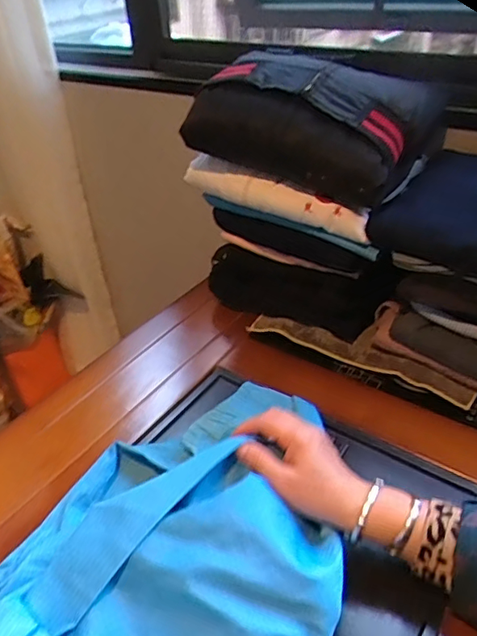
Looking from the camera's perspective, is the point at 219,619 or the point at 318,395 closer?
the point at 219,619

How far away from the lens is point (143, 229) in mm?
1129

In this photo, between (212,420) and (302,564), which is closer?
(302,564)

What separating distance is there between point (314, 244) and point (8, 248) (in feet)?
2.476

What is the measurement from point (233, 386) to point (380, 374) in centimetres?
17.9

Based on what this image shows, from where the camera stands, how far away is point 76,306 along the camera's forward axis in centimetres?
122.8

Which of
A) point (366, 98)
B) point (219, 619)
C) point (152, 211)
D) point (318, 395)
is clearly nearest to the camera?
point (219, 619)

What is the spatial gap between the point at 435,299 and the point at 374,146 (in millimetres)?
178

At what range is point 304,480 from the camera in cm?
45.4

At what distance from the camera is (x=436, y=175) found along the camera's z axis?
567 mm

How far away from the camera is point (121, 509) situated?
1.516 ft

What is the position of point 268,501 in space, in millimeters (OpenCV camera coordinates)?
(25, 156, 450)

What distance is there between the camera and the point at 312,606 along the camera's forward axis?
1.332 feet

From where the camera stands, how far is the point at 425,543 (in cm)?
42.1

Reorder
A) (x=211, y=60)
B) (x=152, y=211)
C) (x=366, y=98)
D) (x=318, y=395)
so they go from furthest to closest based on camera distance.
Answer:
(x=152, y=211)
(x=211, y=60)
(x=318, y=395)
(x=366, y=98)

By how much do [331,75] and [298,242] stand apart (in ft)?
0.618

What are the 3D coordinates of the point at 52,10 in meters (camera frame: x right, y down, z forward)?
(-0.352, -0.585, 0.990)

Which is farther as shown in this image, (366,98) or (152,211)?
(152,211)

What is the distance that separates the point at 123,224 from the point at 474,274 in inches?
31.47

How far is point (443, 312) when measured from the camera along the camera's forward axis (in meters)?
0.581

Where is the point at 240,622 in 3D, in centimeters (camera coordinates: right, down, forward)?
(0.2, 23.2, 40.5)

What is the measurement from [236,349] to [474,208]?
32.8 centimetres

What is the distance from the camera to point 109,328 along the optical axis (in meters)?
1.184
